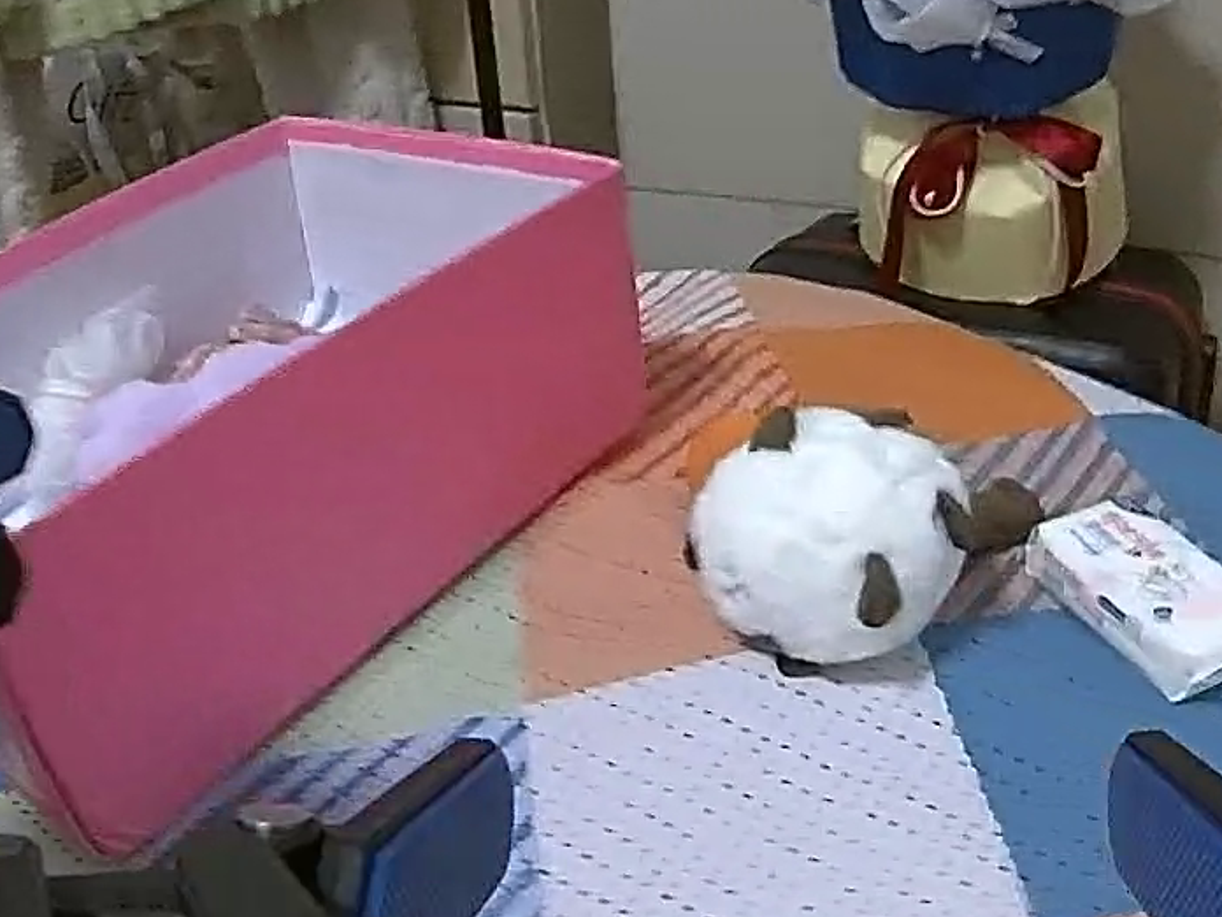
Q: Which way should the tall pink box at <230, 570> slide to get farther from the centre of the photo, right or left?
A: left
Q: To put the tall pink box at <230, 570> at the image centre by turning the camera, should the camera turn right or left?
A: left
